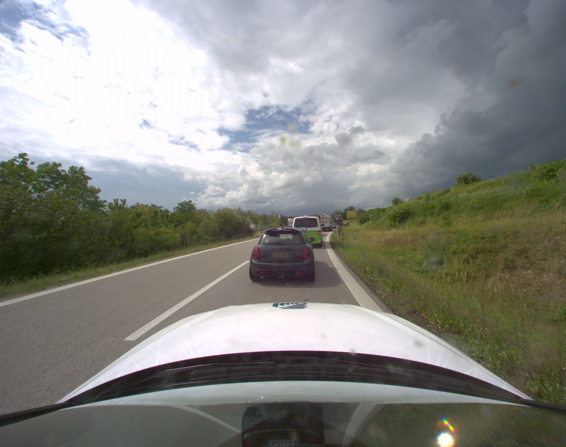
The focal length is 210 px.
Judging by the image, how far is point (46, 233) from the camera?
889 centimetres

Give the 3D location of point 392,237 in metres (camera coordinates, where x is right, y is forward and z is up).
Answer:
(6.75, 13.61, -0.94)

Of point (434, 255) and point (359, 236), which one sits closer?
point (434, 255)

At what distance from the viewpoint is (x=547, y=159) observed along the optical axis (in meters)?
16.2

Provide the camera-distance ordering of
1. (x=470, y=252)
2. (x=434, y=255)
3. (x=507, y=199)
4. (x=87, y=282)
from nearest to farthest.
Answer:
1. (x=87, y=282)
2. (x=470, y=252)
3. (x=434, y=255)
4. (x=507, y=199)

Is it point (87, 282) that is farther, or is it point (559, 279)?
point (87, 282)

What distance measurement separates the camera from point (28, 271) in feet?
29.4

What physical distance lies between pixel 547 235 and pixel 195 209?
77621mm

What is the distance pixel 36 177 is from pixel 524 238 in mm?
26217

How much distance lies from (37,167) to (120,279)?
18418 millimetres

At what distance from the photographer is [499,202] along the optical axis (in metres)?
14.1

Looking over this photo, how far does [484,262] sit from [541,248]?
1.27m

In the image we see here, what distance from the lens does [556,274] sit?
479 cm

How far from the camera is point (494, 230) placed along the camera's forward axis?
7.36 metres

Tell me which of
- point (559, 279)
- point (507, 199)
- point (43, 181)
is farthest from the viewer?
point (43, 181)

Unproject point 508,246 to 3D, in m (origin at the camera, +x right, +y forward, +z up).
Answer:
(6.63, 6.35, -0.72)

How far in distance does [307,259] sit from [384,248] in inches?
306

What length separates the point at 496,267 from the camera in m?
6.16

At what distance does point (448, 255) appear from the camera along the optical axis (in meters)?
7.78

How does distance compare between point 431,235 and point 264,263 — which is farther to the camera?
point 431,235

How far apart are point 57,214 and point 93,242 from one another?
359 centimetres

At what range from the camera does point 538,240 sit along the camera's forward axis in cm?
594

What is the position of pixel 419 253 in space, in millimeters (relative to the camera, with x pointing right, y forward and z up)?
(5907, 9468, -1383)
